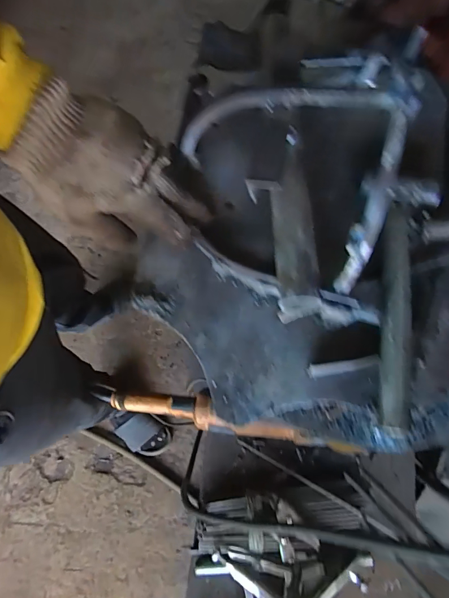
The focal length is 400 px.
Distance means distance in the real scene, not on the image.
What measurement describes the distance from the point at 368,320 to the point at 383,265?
5.6 centimetres

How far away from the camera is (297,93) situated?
29.8cm

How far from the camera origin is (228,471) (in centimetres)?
62.1

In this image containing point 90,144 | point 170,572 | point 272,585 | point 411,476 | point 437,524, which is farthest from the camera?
point 170,572

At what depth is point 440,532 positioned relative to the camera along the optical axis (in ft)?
2.885

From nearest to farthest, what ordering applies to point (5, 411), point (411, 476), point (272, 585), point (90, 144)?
point (90, 144) → point (5, 411) → point (272, 585) → point (411, 476)

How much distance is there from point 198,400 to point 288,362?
285 millimetres

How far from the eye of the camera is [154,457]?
110.2 cm

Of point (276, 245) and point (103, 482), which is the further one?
point (103, 482)

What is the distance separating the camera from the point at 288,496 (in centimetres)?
58.1

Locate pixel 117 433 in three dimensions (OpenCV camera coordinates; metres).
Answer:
(-0.291, 0.369, 1.096)

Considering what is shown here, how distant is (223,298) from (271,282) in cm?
4.8

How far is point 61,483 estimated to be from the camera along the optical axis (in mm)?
1098

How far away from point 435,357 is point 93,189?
0.314 m

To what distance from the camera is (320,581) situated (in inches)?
19.11

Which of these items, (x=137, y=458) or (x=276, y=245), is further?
(x=137, y=458)

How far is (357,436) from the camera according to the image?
0.352 meters

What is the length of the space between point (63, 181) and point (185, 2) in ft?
5.660

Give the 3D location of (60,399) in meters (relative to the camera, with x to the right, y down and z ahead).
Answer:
(-0.220, 0.136, 0.539)

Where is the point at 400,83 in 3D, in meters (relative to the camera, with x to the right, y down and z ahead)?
(0.124, -0.152, 0.283)

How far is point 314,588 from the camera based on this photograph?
47.9 centimetres

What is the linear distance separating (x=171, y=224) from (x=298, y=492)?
1.487ft

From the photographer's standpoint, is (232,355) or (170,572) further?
(170,572)
